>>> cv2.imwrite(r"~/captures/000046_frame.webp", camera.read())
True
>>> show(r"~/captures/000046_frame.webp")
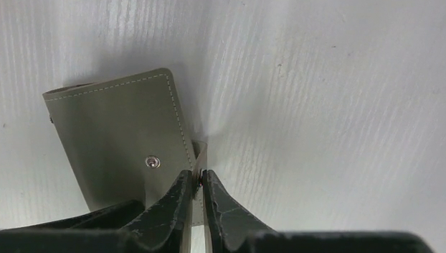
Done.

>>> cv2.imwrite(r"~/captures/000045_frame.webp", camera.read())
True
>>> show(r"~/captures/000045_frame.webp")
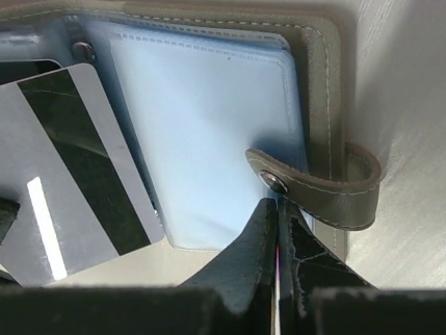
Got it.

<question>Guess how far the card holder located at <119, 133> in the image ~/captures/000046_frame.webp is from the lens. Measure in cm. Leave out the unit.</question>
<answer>17.1</answer>
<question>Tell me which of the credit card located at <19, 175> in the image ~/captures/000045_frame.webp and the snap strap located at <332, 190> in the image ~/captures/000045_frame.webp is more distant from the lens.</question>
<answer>credit card</answer>
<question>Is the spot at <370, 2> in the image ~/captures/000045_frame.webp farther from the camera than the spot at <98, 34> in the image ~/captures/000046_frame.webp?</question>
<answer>no</answer>
